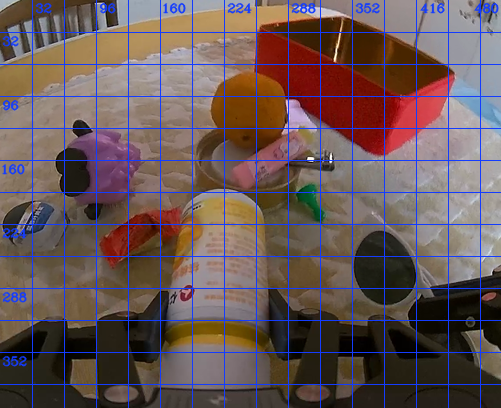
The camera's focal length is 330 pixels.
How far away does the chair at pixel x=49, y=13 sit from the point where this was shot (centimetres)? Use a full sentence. The picture puts the chair at pixel x=49, y=13 at a depth of 80.1 cm.
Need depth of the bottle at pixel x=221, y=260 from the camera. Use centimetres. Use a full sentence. The bottle at pixel x=221, y=260 has a depth from the camera of 13.4 cm.
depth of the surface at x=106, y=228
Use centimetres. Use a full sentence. The distance between the lens and the surface at x=106, y=228 is 20.6 cm.
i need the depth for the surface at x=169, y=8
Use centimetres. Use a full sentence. The estimated depth of the surface at x=169, y=8 from the camera is 110.9 cm.
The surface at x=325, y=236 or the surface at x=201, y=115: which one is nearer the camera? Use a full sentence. Of the surface at x=325, y=236 and the surface at x=201, y=115, the lower depth value goes to the surface at x=325, y=236.
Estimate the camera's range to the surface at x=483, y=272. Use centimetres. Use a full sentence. The camera's distance to the surface at x=483, y=272 comes out to 20.8 cm.
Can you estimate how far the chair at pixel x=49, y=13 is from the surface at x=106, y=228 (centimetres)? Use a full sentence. Going straight from the surface at x=106, y=228 to the chair at pixel x=49, y=13 covers 105.0 cm.
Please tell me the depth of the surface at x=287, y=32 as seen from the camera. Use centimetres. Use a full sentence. The camera sees the surface at x=287, y=32 at a depth of 35.5 cm.
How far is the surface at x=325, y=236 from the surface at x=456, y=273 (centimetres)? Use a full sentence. In the real scene, the surface at x=325, y=236 and the surface at x=456, y=273 are separated by 11.0 cm, point to point.
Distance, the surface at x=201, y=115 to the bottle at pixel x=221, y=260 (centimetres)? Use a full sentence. A string stretched from the surface at x=201, y=115 to the bottle at pixel x=221, y=260 would measure 20.0 cm.
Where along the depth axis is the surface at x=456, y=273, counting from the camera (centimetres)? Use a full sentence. Looking through the camera, the surface at x=456, y=273 is about 20.6 cm away.
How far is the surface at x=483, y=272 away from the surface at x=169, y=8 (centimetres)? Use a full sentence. From the surface at x=483, y=272 to the surface at x=169, y=8 it is 132.1 cm.
